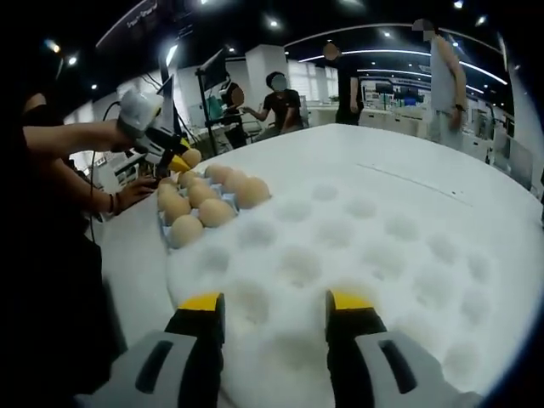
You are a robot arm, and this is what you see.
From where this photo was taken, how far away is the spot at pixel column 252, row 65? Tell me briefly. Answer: It's roughly 3.37 m from the lens.
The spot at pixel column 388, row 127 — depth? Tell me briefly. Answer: Approximately 1.95 m.
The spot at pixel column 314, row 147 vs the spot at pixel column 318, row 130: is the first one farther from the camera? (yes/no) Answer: No.
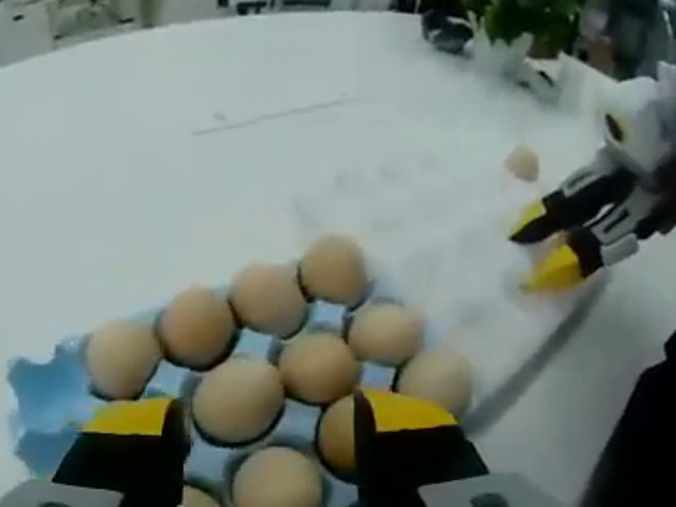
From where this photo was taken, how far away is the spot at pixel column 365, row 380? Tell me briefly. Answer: It's roughly 0.20 m from the lens.
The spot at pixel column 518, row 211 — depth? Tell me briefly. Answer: Approximately 0.34 m.
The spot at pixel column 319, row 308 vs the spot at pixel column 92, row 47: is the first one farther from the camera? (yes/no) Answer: No.
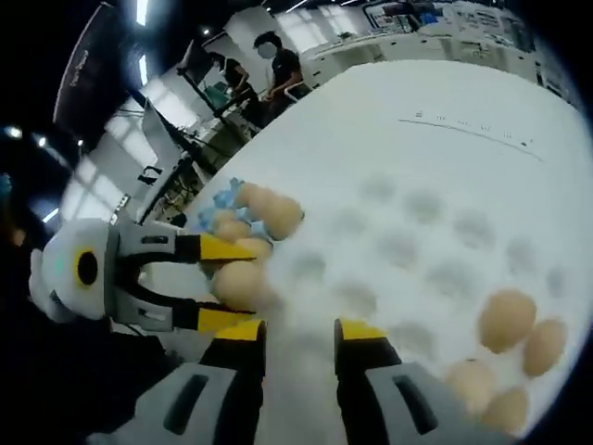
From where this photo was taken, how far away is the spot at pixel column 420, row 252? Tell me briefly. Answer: It's roughly 0.14 m from the lens.
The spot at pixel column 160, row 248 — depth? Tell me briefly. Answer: Approximately 0.14 m.
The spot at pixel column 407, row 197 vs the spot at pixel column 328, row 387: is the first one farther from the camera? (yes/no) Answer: Yes.
